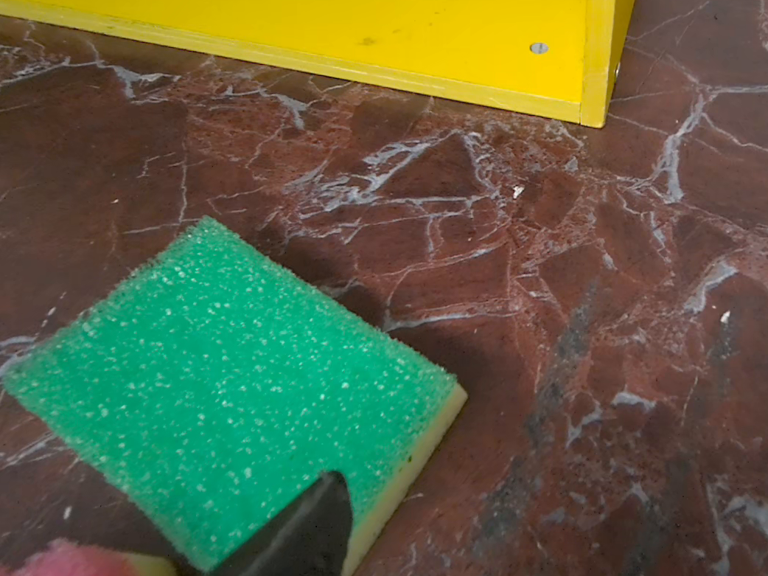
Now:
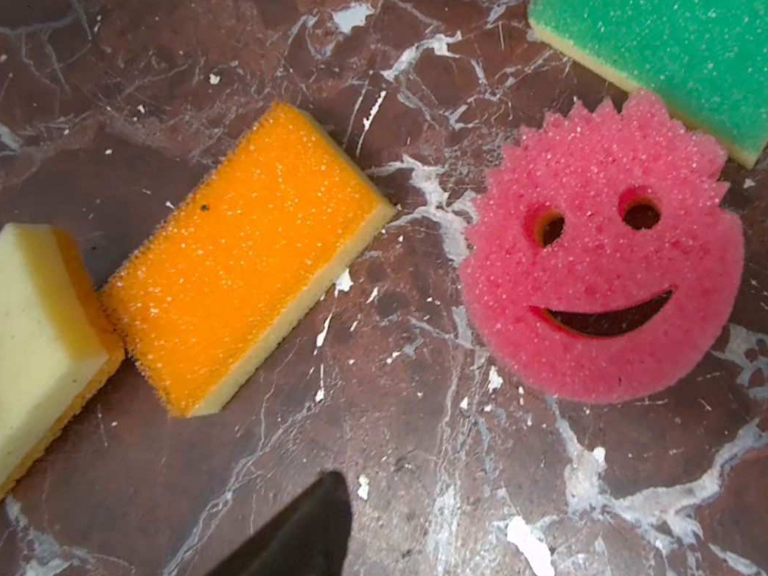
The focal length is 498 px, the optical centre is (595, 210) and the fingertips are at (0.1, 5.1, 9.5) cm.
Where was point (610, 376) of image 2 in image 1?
out of view
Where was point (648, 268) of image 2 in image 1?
out of view
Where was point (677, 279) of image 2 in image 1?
out of view
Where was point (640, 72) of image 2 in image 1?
[134, 485]
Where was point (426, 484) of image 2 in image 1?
out of view
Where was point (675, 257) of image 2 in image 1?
out of view
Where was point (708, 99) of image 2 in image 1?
[227, 531]
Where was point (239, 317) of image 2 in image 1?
out of view
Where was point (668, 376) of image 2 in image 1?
out of view
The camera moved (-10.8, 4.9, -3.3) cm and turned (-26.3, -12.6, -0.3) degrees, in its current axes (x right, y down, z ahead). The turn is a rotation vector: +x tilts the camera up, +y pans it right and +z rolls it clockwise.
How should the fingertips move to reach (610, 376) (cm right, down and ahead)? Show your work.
In image 1: out of view, so can't triangulate
Estimated depth: about 16.8 cm
Right of the camera: about 0.5 cm
Down from the camera: about 5.2 cm
Offset = (right, down, depth) - fingertips = (0.5, 5.2, 16.8) - (0.1, 5.1, 9.5) = (0.4, 0.1, 7.3) cm
Between the fingers? no
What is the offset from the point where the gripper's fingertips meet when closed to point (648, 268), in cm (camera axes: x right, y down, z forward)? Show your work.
In image 1: out of view, so can't triangulate
Estimated depth: about 17.4 cm
Right of the camera = (x - centre x) * depth / focal length = (648 - 595) * 17.4 / 498 = 1.9 cm
Down from the camera = (y - centre y) * depth / focal length = (268 - 210) * 17.4 / 498 = 2.0 cm
Offset = (right, down, depth) - fingertips = (1.9, 2.0, 17.4) - (0.1, 5.1, 9.5) = (1.8, -3.1, 7.9) cm
Between the fingers? no
